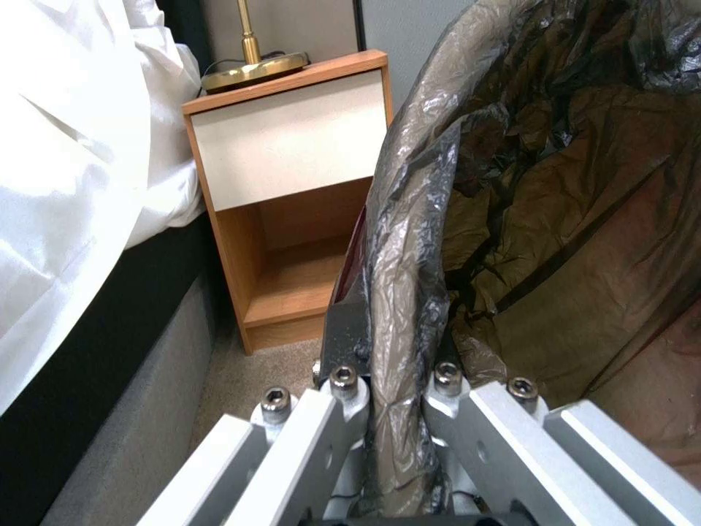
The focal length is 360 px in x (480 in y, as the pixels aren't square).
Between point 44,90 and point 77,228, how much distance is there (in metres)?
0.10

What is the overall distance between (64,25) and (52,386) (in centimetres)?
27.5

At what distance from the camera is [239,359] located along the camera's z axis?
79.9 centimetres

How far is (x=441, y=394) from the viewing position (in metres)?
0.10

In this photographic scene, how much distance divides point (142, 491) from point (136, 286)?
0.21 metres

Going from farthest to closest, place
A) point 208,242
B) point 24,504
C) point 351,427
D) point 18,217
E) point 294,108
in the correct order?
point 208,242
point 294,108
point 24,504
point 18,217
point 351,427

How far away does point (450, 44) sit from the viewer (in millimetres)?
130

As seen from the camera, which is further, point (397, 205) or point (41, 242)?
point (41, 242)

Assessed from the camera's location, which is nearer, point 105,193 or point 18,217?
point 18,217

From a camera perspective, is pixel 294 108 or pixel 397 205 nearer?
pixel 397 205

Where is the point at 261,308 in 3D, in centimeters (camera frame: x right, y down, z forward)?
(-20.4, 7.4, 81.8)

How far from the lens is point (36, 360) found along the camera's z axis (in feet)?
0.99

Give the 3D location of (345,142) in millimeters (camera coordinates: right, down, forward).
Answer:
(-9, -172, 660)

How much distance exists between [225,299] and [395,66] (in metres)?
0.62

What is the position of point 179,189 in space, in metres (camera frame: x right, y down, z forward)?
(-0.298, -0.101, 0.623)

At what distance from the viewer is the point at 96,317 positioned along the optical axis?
0.43m

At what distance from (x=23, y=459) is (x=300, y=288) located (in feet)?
1.85

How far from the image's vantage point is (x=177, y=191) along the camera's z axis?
2.016 ft

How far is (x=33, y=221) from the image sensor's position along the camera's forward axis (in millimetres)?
299

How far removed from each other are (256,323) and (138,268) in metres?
0.31

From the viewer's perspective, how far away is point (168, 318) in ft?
1.98

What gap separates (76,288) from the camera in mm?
336

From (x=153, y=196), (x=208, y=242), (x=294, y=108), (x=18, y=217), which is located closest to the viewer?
(x=18, y=217)
